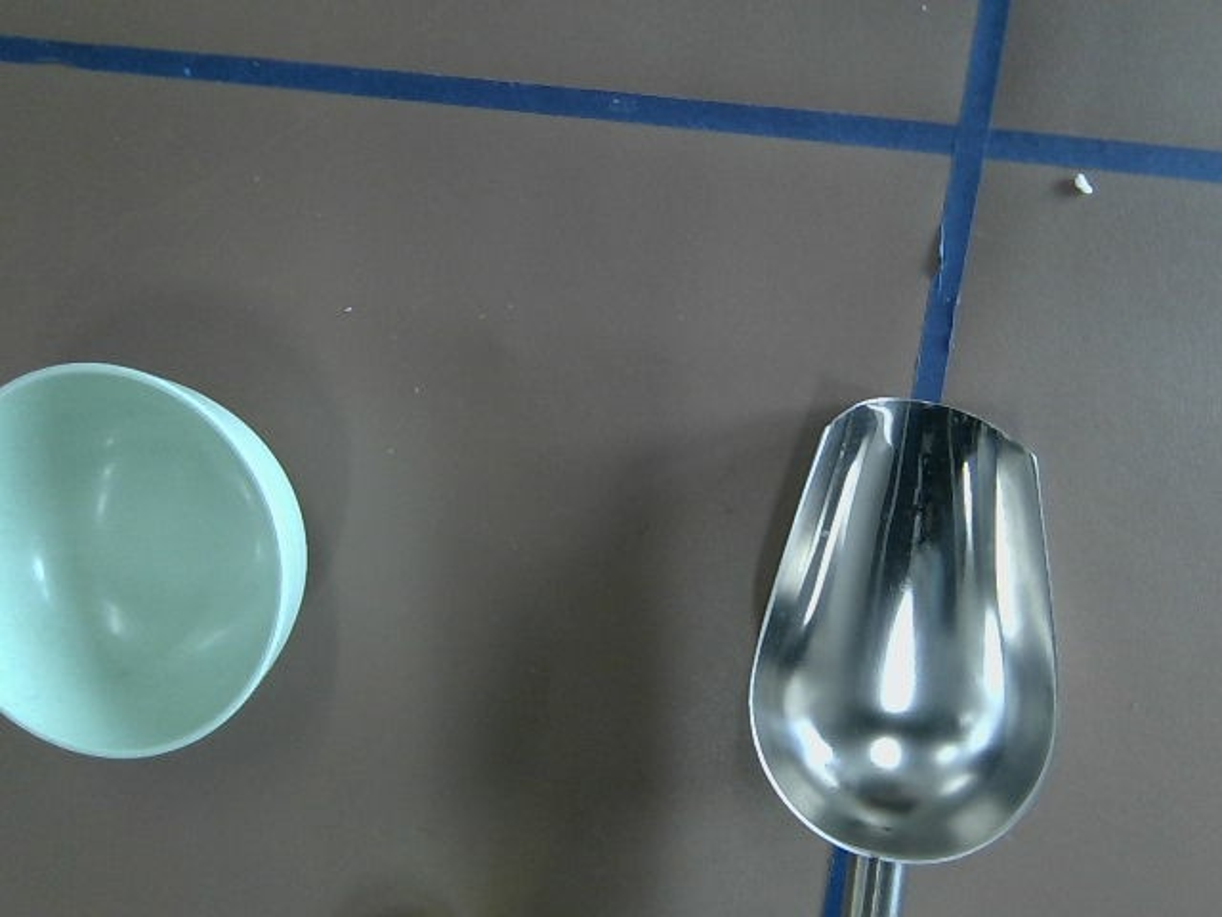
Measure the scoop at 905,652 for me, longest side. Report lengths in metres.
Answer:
It's 0.153 m long.
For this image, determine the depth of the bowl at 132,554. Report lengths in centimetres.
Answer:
Looks like 34.8 cm.
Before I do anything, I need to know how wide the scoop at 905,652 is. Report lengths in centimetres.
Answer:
roughly 9.8 cm
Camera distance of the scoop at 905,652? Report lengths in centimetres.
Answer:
It's roughly 29.7 cm from the lens.
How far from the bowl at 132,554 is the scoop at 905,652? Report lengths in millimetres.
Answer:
That's roughly 294 mm.
